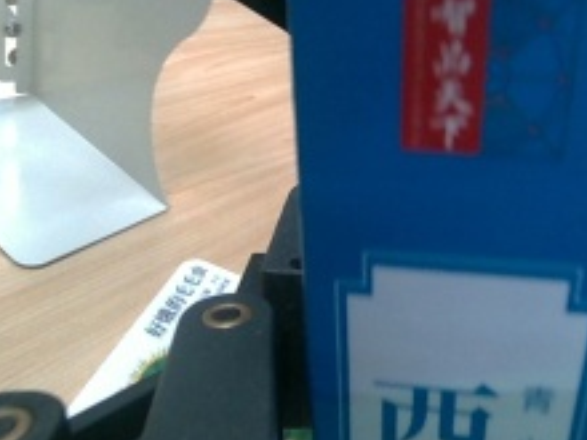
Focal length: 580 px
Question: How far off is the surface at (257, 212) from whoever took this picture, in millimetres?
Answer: It's about 370 mm away.

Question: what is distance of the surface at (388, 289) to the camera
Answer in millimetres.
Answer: Approximately 62 mm.

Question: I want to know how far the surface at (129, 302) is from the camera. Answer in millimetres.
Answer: The depth is 295 mm.

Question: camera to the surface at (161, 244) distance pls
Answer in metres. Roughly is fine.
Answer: It's roughly 0.33 m from the lens.

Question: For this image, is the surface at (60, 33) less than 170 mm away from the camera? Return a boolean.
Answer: false

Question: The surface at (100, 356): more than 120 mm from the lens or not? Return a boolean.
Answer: true

